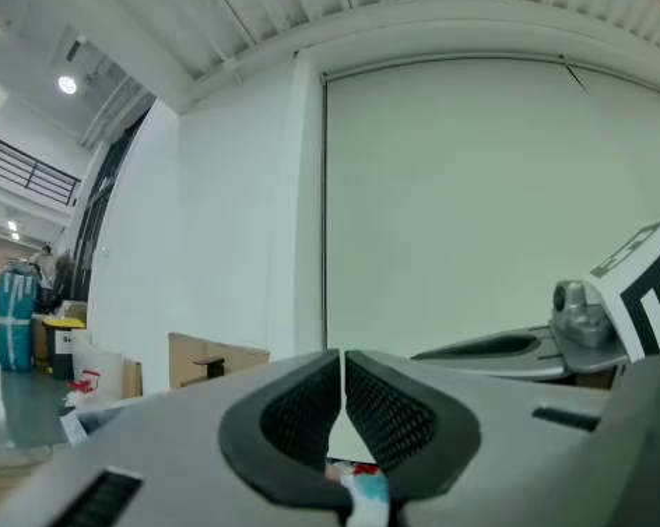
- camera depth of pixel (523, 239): 66 centimetres.
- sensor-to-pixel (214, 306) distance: 82 centimetres.
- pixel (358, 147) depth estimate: 98 centimetres.
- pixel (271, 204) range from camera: 82 centimetres.
